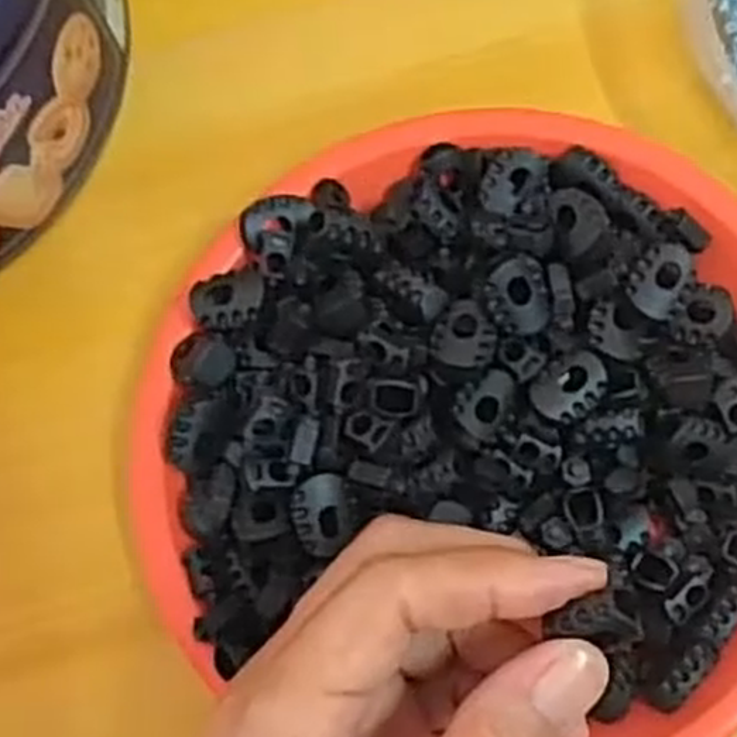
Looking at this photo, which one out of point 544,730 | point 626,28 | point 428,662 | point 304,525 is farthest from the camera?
point 626,28

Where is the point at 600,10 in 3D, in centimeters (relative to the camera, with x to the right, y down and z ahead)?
(7.7, -11.8, 36.0)

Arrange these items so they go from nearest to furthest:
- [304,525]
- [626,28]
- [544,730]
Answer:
1. [544,730]
2. [304,525]
3. [626,28]

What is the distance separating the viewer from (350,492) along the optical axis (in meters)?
0.294

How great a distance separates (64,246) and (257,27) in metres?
0.100

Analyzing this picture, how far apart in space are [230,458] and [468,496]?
2.53 inches

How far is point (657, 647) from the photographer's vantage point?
28.9 cm

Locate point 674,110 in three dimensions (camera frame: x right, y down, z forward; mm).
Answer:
(99, -83, 347)

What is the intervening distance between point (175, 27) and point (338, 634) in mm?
243

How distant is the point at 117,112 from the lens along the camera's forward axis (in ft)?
1.228

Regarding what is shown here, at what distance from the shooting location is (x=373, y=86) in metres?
0.377

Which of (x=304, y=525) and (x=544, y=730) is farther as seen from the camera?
(x=304, y=525)

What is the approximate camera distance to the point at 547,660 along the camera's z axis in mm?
227

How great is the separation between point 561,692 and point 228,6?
0.877ft

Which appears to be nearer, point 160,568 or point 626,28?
point 160,568

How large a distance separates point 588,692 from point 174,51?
258 mm

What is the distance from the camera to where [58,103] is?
34.0 centimetres

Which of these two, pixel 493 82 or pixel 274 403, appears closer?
pixel 274 403

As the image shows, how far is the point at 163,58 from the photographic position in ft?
1.255

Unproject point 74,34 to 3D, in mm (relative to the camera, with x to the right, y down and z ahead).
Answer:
(-83, -96, 338)

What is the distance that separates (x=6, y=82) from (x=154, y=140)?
6.2cm

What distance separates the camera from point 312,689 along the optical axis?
21.6 cm

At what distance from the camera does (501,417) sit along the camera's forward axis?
0.974ft
